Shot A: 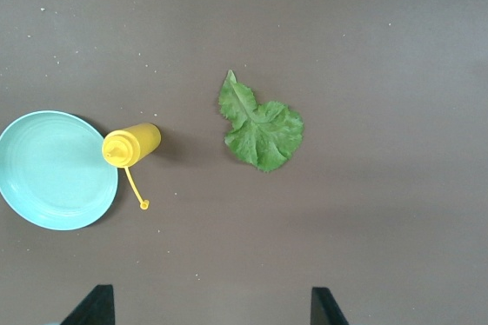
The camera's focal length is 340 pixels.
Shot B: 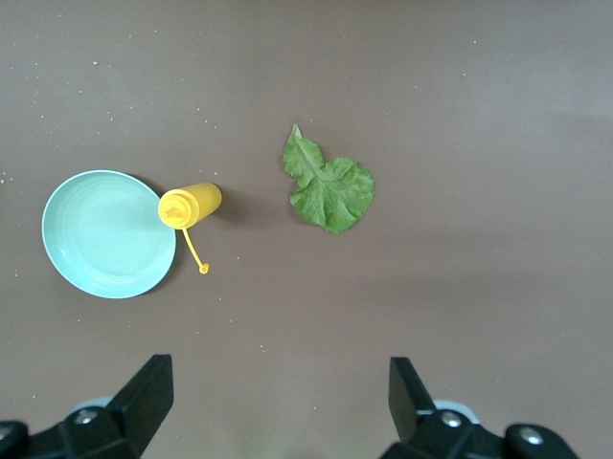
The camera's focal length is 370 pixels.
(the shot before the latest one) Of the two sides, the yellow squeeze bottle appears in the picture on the left.
